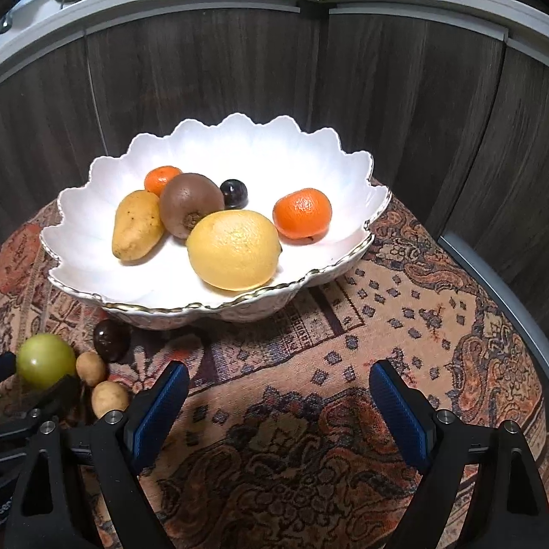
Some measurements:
(1) With a barrier placed midway between the yellow lemon and the small brown round fruit at pixel (109, 395), which side of it in the image, left or right, would the arm reach to grab the small brown round fruit at pixel (109, 395)?
Options: right | left
Solution: left
(2) In a mirrored, selfie-style preview of this shot, which way from the yellow lemon is the small brown round fruit at pixel (109, 395): right or left?
Options: left | right
Solution: right
(3) A scanner reads this picture one horizontal line at a time, beginning with the bottom line. Which of the yellow lemon or the small brown round fruit at pixel (109, 395) does it reach first?
Options: the yellow lemon | the small brown round fruit
Solution: the small brown round fruit
